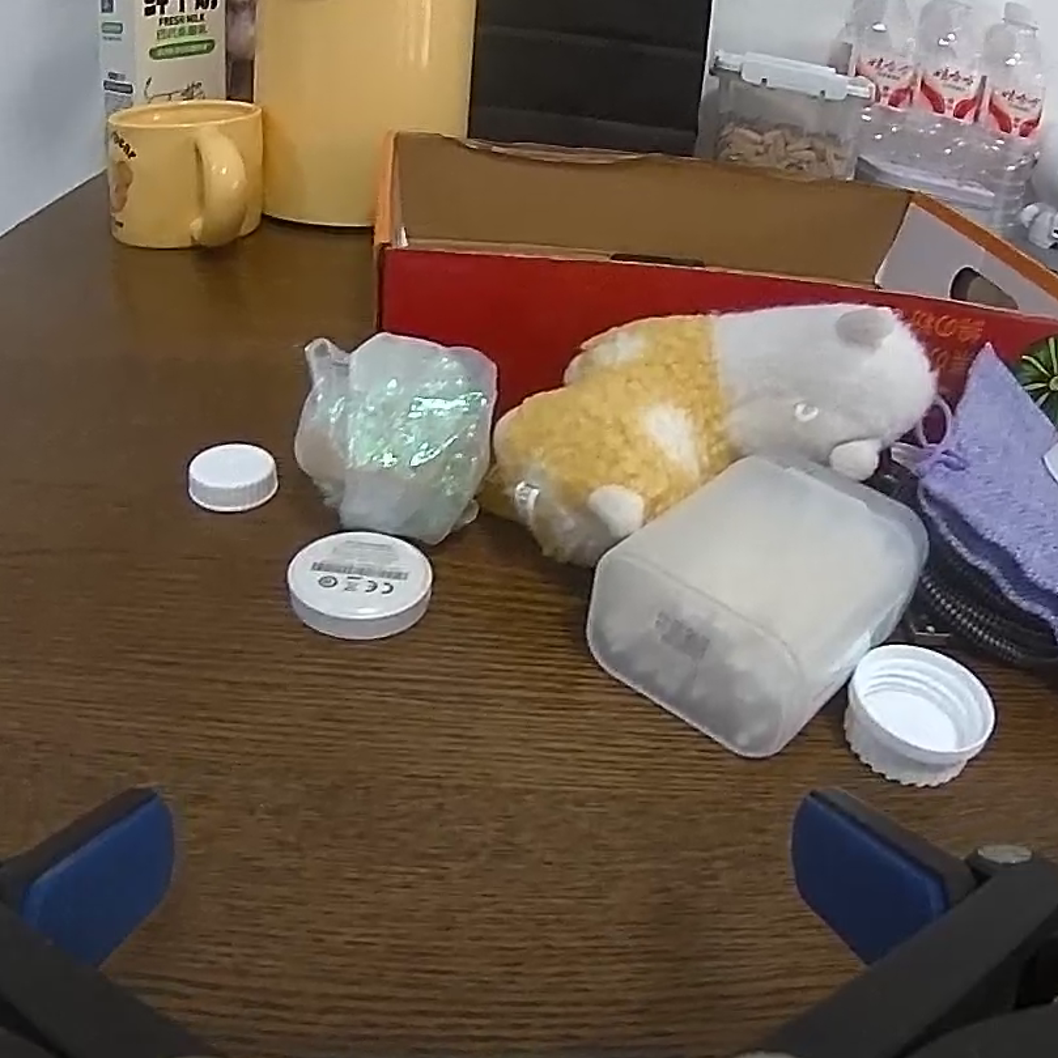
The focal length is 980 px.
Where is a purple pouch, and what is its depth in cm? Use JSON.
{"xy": [1029, 509], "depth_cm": 26.8}
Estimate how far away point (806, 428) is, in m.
0.272
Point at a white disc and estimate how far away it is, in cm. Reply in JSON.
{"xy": [358, 583], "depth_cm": 26.8}
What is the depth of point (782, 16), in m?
0.700
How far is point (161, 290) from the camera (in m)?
0.477
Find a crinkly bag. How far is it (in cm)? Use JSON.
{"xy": [395, 437], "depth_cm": 27.0}
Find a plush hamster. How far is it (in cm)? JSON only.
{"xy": [729, 404], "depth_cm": 28.4}
